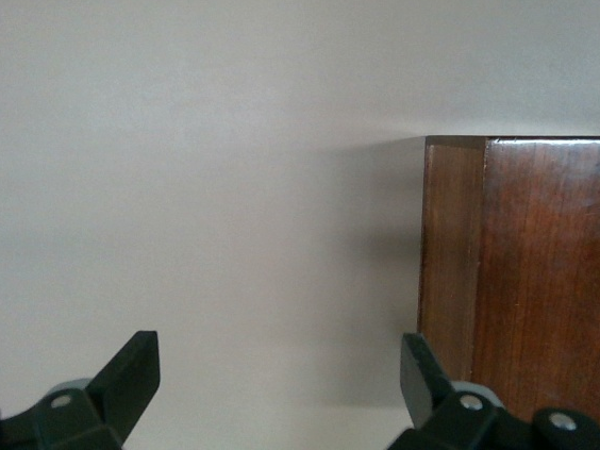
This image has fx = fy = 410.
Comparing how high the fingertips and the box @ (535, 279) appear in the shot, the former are lower.
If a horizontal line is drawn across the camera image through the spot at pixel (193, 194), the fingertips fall below it.
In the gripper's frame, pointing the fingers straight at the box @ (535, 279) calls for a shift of 219 mm right and 29 mm down.
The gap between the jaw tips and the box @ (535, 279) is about 302 mm.
